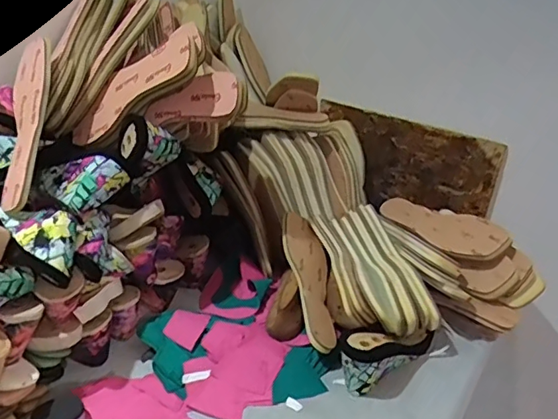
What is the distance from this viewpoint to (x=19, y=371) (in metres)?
0.642

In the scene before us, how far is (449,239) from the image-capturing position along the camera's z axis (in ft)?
2.719

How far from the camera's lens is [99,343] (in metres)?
0.735

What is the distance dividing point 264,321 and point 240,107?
353mm

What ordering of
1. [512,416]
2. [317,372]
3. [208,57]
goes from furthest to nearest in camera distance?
[512,416], [208,57], [317,372]

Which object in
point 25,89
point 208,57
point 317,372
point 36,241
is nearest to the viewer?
point 36,241

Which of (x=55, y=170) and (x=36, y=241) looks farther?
(x=55, y=170)

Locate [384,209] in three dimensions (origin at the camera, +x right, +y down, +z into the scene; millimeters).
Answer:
(188, 1, 924)

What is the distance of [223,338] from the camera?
2.588 ft

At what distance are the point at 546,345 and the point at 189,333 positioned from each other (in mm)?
665

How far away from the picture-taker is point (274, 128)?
908 mm

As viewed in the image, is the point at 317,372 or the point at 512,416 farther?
the point at 512,416

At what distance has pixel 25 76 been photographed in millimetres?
690

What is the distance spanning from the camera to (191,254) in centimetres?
87.5

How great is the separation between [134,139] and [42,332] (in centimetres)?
27.9

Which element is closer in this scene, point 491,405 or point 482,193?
point 482,193

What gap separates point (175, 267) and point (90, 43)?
36.3 centimetres

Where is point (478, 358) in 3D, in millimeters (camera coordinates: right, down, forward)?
(318, 237, 829)

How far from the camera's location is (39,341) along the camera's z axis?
66.4 centimetres

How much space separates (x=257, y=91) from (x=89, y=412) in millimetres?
595

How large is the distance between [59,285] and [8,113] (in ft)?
0.785

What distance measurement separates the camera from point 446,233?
2.747ft

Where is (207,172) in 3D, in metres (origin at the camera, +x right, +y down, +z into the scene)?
(-0.118, -0.061, 0.860)
